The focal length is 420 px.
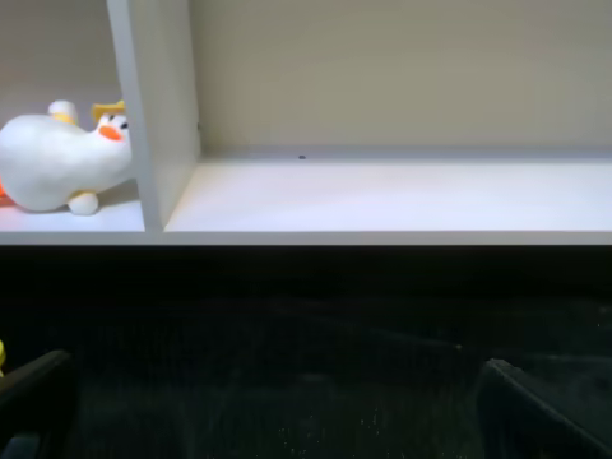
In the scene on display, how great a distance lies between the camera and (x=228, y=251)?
1.353ft

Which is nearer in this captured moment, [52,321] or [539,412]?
[539,412]

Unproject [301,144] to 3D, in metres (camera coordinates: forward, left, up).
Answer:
(0.476, 0.006, 0.096)

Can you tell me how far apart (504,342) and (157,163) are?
0.299 meters

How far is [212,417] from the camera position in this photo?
0.874 ft

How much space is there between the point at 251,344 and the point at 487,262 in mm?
252

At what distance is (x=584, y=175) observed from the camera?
425 millimetres

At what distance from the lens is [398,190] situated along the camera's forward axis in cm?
38.4

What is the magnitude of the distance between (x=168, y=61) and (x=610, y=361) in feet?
1.342

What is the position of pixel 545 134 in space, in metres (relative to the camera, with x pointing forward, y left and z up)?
(0.493, -0.271, 0.108)

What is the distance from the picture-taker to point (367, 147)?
48.4 centimetres

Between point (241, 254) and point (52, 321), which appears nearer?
point (52, 321)

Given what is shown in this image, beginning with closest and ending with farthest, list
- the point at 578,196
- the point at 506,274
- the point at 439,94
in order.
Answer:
the point at 578,196, the point at 506,274, the point at 439,94

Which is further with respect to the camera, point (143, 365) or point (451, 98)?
point (451, 98)

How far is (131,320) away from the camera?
34.4 centimetres

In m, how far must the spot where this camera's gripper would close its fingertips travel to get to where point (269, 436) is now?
0.186

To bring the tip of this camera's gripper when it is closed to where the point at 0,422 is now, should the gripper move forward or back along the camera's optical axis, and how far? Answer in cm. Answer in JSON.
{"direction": "back", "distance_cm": 3.3}

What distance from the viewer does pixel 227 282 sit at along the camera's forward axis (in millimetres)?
394

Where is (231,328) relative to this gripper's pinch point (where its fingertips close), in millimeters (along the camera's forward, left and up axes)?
(242, 55, -50)

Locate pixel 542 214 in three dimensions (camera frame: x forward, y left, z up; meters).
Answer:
(0.345, -0.188, 0.012)

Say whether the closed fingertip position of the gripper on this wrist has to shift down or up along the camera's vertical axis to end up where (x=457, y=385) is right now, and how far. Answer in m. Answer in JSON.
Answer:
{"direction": "down", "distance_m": 0.078}

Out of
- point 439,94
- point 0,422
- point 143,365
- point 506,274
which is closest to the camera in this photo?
point 0,422

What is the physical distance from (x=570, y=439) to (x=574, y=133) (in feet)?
1.692

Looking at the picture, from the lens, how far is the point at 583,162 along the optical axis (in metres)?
0.457

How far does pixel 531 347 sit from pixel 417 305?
9.0 cm

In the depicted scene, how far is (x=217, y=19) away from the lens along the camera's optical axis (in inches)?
16.11

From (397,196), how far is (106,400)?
0.907 ft
